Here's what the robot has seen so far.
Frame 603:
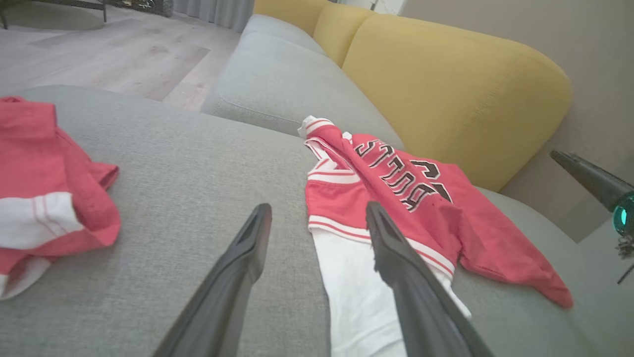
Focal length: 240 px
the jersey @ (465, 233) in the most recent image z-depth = 26 cm
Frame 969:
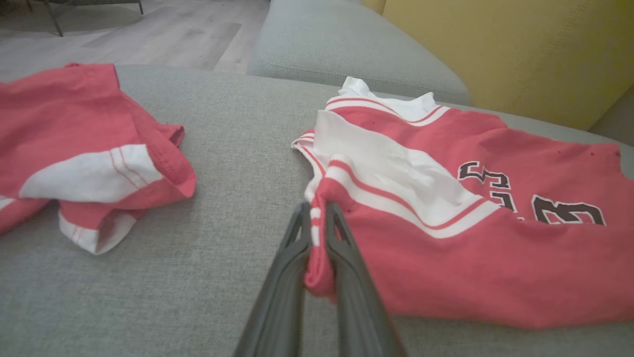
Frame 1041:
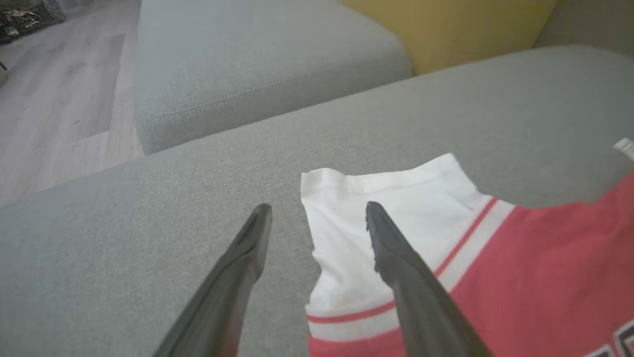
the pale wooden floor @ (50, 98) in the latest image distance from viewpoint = 109 cm
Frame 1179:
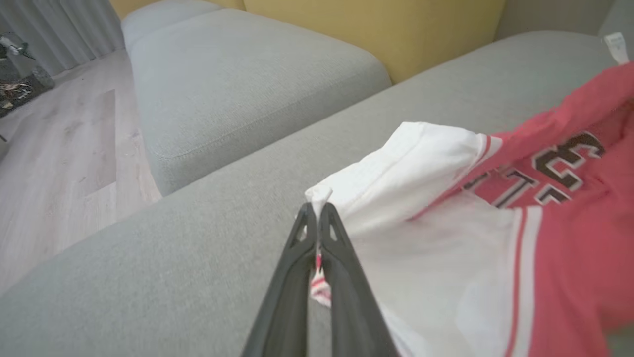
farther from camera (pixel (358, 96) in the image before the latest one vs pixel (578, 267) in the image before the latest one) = Pixel (358, 96) in the image before the latest one
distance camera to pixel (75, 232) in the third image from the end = 13 cm
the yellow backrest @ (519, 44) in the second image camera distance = 52 cm
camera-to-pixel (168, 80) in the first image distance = 126 cm
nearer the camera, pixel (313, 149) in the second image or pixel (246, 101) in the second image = Pixel (313, 149) in the second image
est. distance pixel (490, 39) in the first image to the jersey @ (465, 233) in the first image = 64 cm
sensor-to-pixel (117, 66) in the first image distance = 120 cm
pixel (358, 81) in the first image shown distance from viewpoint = 121 cm
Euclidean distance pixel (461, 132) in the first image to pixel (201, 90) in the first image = 127 cm
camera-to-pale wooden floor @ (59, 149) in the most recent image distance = 122 cm
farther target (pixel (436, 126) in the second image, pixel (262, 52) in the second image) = Pixel (262, 52) in the second image
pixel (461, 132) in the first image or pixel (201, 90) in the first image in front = Pixel (461, 132) in the first image
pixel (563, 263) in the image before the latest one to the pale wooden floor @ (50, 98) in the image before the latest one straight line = 179 cm
